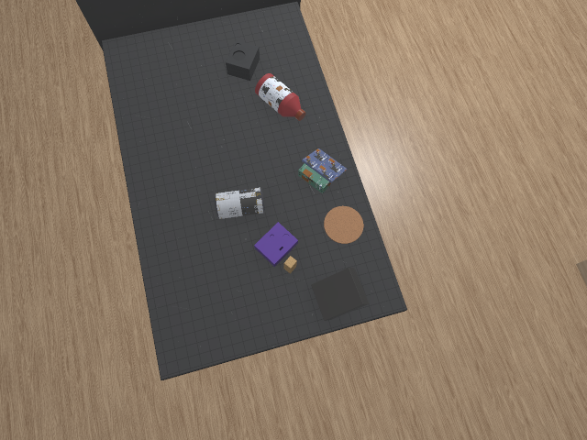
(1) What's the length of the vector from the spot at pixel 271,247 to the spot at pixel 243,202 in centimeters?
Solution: ~13 centimetres.
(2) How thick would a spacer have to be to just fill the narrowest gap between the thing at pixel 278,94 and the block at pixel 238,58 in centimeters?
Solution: ~5 centimetres.
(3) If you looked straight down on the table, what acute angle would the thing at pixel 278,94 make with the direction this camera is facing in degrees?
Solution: ~50°.
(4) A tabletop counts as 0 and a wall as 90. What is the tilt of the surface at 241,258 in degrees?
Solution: ~0°.
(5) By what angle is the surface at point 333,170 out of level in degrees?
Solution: ~31°.
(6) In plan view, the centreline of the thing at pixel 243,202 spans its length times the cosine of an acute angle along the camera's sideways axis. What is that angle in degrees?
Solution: ~9°.
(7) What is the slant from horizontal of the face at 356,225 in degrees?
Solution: ~0°.
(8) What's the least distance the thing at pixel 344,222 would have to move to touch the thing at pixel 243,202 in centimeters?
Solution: ~16 centimetres.
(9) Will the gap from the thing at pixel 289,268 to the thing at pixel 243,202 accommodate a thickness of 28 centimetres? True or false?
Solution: False.
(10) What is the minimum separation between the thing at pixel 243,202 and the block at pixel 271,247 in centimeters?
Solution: ~4 centimetres.
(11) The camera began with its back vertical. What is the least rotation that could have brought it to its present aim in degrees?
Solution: ~70°.
